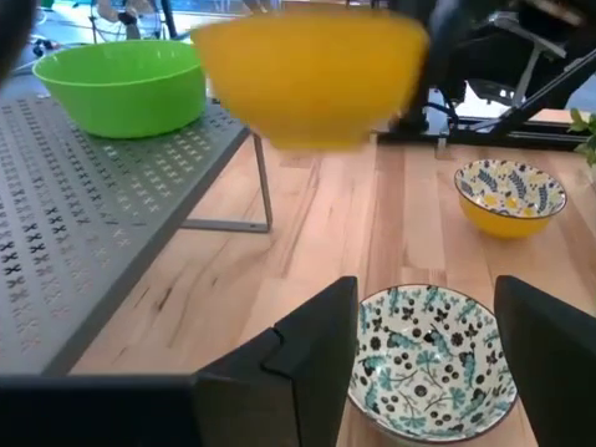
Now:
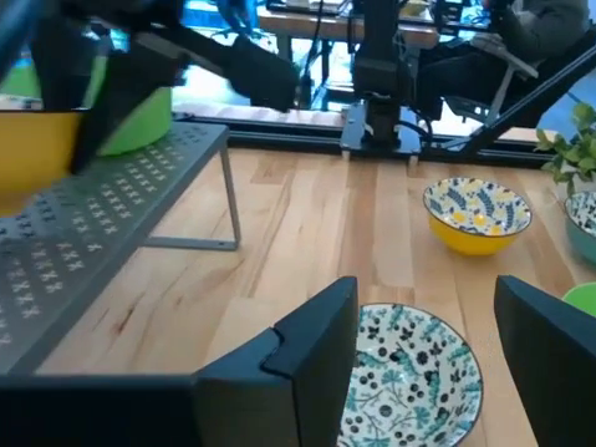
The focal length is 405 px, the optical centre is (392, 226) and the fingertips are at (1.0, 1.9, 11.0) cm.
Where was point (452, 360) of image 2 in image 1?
[488, 341]
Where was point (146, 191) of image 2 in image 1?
[184, 171]
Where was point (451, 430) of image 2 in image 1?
[489, 411]
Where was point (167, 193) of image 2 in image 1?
[202, 176]
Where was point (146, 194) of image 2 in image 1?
[184, 175]
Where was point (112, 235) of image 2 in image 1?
[155, 214]
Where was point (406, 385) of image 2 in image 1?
[441, 366]
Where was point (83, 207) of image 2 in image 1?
[126, 187]
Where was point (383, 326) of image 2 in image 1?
[418, 307]
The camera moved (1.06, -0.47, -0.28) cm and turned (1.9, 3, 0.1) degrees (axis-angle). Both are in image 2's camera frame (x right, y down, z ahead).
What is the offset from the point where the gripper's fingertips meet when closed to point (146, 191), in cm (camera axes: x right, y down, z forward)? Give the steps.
Same point in image 1: (184, 171)
Lens distortion: small, but the point shifts too little to triangulate reliably
Depth by eye: about 26.7 cm
Right of the camera: about -16.4 cm
Down from the camera: about -2.4 cm
From the fingertips = (right, down, depth) - fingertips = (-16.4, -2.4, 26.7) - (1.0, 1.9, 11.0) = (-17.4, -4.3, 15.7) cm
Is that point where the fingertips would close? no
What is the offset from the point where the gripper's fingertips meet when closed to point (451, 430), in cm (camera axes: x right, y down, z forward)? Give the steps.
Same point in image 1: (489, 411)
Lens distortion: small
Without the rotation = (489, 411) rotated by (-1.9, -3, -0.1) degrees = (469, 425)
Disparity in x = 469 - 451 = 18 px
Pixels from centre = 469 - 392 = 77 px
Depth = (focal length * move right - pixels from centre * move ahead) / disparity = (405 * 1.06 - 77 * (-0.28)) / 18 = (429.3 - (-21.56)) / 18 = 450.86 / 18 = 25.0 cm
Right of the camera = (x - centre x) * depth / focal length = (451 - 392) * 25.0 / 405 = 3.6 cm
Down from the camera = (y - centre y) * depth / focal length = (430 - 226) * 25.0 / 405 = 12.6 cm
From the fingertips = (right, down, depth) - fingertips = (3.6, 12.6, 25.0) - (1.0, 1.9, 11.0) = (2.6, 10.7, 14.0) cm
Is that point where the fingertips would close? no
